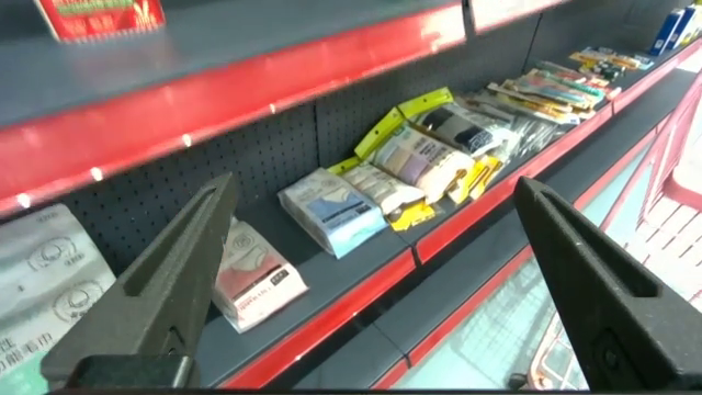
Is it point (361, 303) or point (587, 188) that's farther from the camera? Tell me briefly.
Farther: point (587, 188)

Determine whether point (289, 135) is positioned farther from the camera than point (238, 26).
yes

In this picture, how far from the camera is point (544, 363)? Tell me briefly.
94.7 centimeters, roughly.

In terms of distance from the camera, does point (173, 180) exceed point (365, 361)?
no

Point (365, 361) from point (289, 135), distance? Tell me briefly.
My estimate is 57.4 centimeters.

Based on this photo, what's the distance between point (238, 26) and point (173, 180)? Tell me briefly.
They're about 40.8 centimeters apart.

